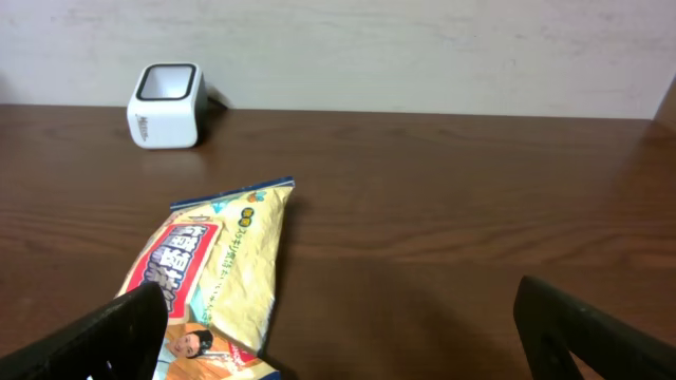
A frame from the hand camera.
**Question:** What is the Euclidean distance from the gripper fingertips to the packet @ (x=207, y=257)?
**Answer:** 17.8 cm.

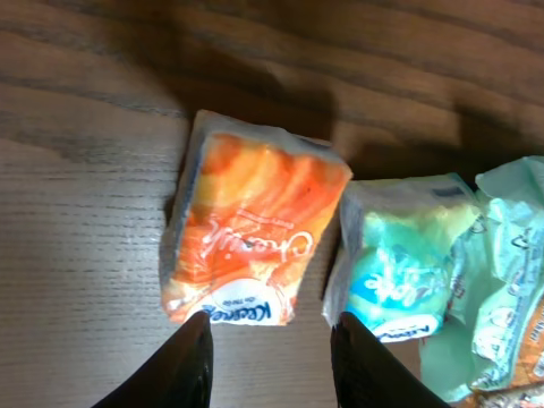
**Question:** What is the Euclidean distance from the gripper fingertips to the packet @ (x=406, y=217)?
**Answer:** 6.5 cm.

